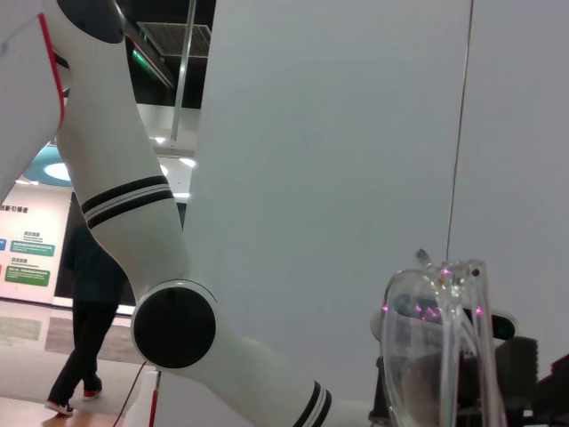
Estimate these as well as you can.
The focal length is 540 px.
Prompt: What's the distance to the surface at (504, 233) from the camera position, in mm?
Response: 731 mm.

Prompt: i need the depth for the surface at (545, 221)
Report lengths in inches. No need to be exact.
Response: 29 in.

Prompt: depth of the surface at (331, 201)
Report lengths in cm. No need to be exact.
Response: 76 cm.

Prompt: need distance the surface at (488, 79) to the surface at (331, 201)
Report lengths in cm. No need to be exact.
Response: 28 cm.

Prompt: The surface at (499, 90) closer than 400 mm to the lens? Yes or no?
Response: No.

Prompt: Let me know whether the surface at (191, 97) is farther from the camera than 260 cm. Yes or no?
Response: Yes.

